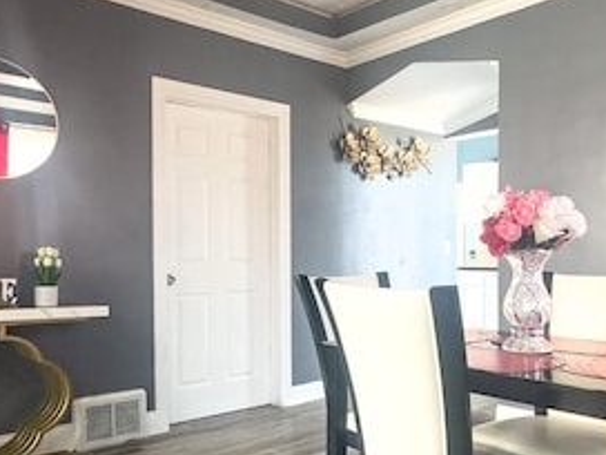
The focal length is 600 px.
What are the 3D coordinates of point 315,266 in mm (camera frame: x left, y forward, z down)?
(-123, 4569, 311)

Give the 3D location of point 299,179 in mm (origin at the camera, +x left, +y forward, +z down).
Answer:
(-10, 4527, -336)

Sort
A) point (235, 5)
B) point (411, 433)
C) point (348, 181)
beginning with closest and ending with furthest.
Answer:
point (411, 433), point (235, 5), point (348, 181)

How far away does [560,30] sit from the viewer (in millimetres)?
3430

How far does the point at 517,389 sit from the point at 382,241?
358 centimetres

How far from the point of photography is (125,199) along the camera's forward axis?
380 cm

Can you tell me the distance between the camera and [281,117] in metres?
4.47

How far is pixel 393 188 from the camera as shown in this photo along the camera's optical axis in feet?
16.9

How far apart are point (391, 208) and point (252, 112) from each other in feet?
4.87

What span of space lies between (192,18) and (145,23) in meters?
0.31

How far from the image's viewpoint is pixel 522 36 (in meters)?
3.63

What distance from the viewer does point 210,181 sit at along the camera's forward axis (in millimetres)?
4215

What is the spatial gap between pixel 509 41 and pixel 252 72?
174 cm

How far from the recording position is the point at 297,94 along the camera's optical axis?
15.0ft

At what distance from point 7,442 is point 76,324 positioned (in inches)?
27.2

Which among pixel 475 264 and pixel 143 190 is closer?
pixel 143 190

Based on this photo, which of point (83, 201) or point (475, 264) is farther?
point (475, 264)

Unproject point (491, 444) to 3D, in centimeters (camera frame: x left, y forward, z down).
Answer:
(-62, 184, 71)

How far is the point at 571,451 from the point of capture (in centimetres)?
170

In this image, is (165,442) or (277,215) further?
(277,215)

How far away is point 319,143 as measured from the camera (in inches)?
184

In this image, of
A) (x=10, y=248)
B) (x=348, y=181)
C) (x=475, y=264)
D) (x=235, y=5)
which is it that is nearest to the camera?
(x=10, y=248)

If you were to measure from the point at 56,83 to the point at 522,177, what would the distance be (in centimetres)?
273
